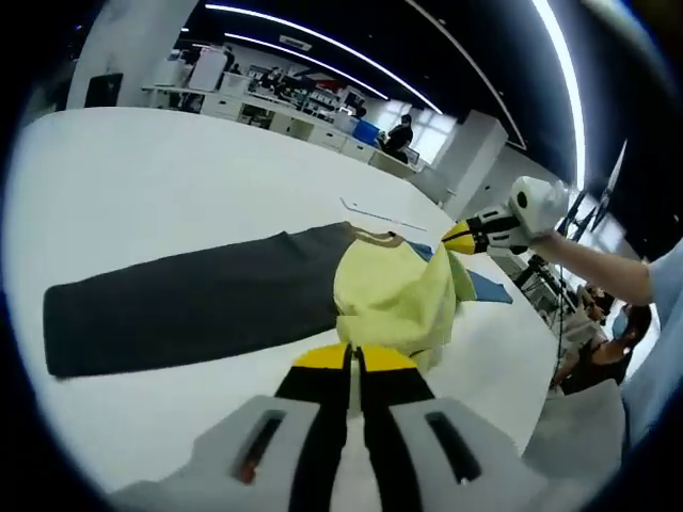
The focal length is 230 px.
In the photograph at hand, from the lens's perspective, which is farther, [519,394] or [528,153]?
[528,153]

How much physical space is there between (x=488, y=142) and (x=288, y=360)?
475.8 centimetres

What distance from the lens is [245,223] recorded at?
0.292 metres

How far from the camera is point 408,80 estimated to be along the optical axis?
4.087 metres

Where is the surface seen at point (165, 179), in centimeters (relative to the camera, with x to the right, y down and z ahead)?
(-31.7, -12.1, 27.1)

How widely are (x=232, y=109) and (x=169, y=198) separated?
6.553 ft

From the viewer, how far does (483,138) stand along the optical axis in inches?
132.89

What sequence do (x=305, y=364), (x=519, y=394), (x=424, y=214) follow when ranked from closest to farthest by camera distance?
(x=305, y=364) → (x=519, y=394) → (x=424, y=214)

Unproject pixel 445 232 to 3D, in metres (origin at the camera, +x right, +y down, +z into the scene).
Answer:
(0.335, -0.067, 0.753)

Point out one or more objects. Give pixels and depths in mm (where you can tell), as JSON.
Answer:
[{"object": "brown collar", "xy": [375, 237], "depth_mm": 428}, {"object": "pale yellow garment", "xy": [395, 292], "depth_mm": 293}, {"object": "seated person", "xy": [400, 133], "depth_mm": 3178}, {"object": "dark grey template", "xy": [192, 304], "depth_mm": 159}, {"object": "white table", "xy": [160, 181]}]

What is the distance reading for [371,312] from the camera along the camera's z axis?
0.240 metres

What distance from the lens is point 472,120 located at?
139.99 inches

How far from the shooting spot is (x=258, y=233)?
0.288 metres

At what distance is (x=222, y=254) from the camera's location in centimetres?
22.1

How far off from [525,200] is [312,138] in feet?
7.545

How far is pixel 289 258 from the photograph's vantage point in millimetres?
269

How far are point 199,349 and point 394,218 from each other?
0.541 m

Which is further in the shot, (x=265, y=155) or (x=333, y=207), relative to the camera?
(x=265, y=155)
